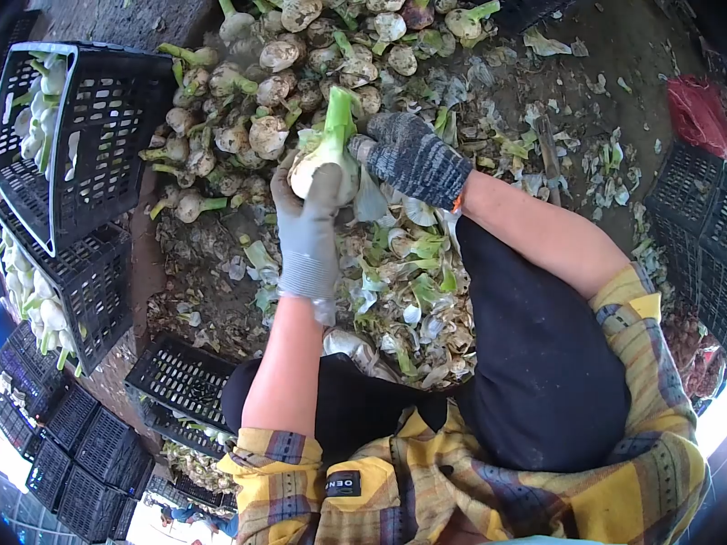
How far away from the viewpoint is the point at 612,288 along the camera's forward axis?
16.6 cm

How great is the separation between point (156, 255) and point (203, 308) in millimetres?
191

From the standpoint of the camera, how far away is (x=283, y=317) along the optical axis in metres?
0.251

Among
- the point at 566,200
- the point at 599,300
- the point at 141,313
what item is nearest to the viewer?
the point at 599,300

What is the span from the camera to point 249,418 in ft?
0.797

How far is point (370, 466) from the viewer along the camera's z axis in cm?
20.8

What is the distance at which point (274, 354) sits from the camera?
0.250 meters

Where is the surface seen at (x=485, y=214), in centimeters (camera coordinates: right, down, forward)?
(10.6, -5.0, 22.2)

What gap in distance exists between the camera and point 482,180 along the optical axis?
21.2cm

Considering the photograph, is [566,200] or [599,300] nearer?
[599,300]

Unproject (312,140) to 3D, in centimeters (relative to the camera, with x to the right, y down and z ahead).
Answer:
(-4.9, -13.1, 25.2)

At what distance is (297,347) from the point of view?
0.835 feet

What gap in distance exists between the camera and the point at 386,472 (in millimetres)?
198

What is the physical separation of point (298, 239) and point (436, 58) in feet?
1.348

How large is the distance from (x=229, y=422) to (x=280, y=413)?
0.115 meters

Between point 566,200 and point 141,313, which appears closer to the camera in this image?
point 566,200

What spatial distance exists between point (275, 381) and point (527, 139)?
1.843 ft

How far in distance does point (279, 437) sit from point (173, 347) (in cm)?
67.4

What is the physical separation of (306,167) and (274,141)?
0.160 m

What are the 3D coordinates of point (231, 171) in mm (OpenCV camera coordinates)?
(-229, -177, 427)

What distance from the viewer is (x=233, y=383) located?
1.022 feet

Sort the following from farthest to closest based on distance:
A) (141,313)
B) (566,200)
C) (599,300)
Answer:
(141,313) → (566,200) → (599,300)
